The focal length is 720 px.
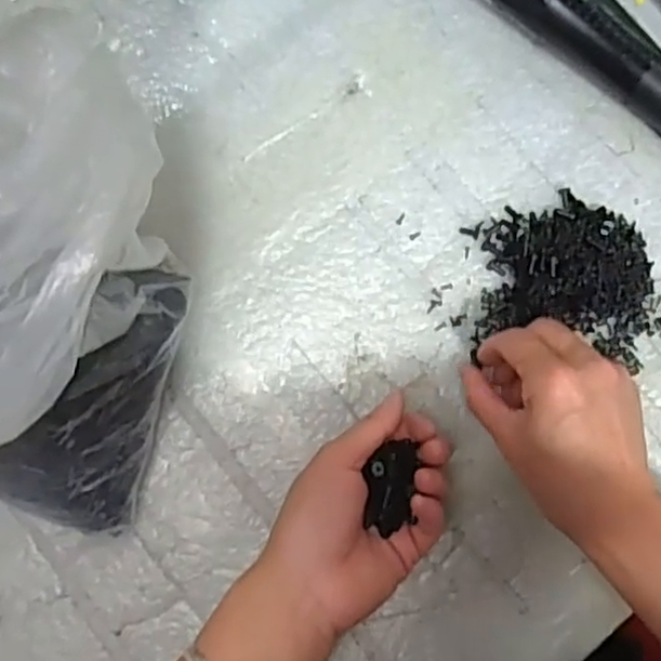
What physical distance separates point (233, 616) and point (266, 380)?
0.443ft

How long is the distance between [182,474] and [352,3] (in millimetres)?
312

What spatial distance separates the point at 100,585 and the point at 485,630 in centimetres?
21.8

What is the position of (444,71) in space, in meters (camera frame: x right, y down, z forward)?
(0.073, -0.165, 0.445)

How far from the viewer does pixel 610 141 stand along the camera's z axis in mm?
436

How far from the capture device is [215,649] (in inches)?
13.12

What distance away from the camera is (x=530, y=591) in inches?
16.42

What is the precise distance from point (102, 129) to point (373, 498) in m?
0.233

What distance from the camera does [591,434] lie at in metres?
0.348

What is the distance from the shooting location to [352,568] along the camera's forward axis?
1.172 feet

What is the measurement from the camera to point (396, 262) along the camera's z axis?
0.438 metres

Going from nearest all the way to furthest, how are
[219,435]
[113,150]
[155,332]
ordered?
[113,150], [155,332], [219,435]

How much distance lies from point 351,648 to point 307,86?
336mm

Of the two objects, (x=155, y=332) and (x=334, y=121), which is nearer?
(x=155, y=332)

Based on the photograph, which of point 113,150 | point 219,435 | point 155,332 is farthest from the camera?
point 219,435

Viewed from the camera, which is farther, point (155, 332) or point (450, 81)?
point (450, 81)

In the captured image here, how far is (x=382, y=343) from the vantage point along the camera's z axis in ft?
1.424

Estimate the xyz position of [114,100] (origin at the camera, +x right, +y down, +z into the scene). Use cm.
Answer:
(-7.6, -8.1, 24.8)

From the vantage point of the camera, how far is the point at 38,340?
23.1cm

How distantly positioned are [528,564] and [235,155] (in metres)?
0.299

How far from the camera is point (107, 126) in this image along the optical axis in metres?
0.242

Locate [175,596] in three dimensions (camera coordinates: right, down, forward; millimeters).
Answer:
(-88, 150, 427)

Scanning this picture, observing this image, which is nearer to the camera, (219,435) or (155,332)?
(155,332)
